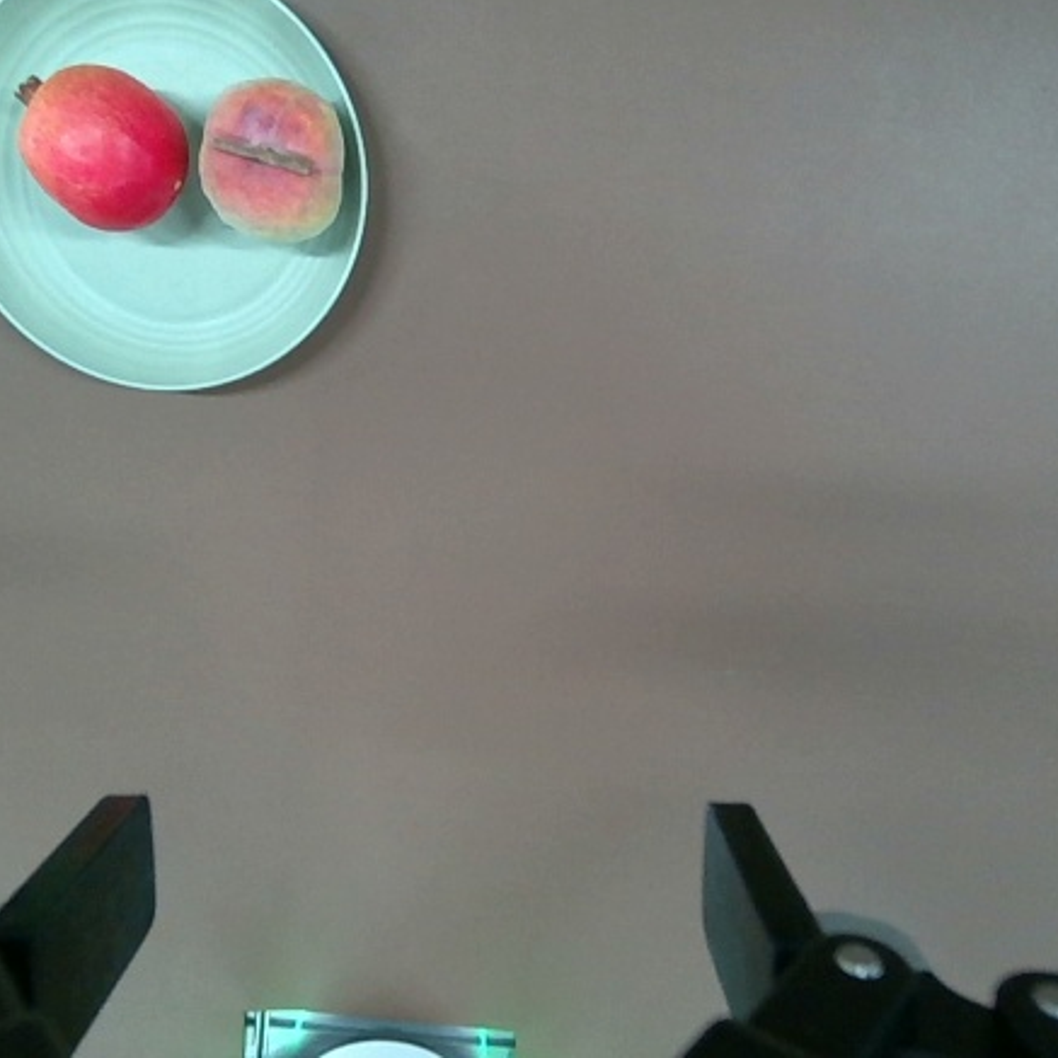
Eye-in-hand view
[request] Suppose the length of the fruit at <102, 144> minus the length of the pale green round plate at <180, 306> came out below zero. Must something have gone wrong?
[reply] No.
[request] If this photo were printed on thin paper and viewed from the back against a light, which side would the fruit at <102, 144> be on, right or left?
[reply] Right.
